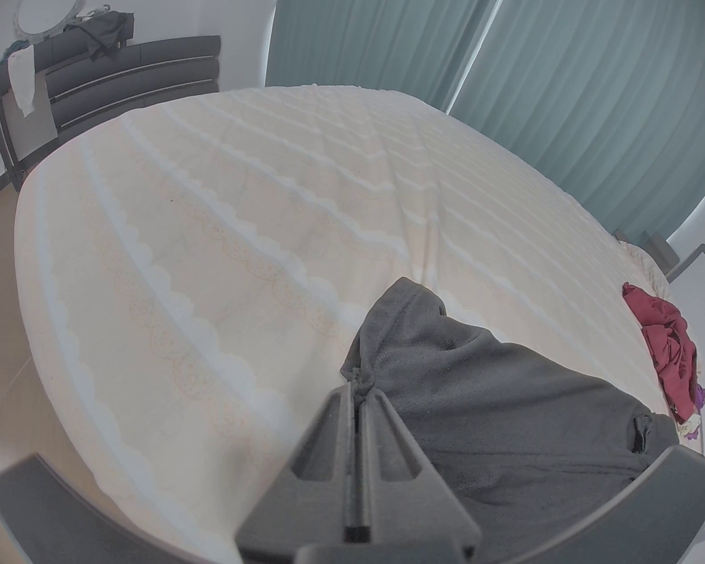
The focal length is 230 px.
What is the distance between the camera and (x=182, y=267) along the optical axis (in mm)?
140

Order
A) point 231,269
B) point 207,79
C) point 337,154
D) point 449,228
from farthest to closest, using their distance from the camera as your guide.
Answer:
point 207,79, point 337,154, point 449,228, point 231,269

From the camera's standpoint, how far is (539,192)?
0.57 meters

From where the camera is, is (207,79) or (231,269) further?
(207,79)

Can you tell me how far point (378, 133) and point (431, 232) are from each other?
0.948 feet

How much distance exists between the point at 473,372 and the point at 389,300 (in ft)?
0.23

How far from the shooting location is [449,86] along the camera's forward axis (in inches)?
42.21

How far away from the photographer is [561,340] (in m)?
0.21

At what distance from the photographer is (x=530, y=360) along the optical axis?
141mm

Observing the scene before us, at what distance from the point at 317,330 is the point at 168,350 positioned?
0.298ft

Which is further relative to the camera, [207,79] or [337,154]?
[207,79]

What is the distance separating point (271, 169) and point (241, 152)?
59 mm

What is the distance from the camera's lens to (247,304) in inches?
5.53

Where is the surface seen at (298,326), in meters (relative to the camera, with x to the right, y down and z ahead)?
(-0.034, 0.028, 0.142)

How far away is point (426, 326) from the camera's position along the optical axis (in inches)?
5.33

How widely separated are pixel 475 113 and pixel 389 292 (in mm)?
1586

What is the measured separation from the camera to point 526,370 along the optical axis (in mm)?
135

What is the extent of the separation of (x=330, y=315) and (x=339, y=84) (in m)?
1.93

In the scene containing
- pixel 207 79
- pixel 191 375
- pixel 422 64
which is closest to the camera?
pixel 191 375

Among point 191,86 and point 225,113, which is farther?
point 191,86

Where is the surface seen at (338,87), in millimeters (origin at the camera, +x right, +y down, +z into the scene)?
(-48, -673, 644)

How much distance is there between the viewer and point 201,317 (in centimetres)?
12.6

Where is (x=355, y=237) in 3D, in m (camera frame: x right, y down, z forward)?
(0.003, -0.040, 0.204)
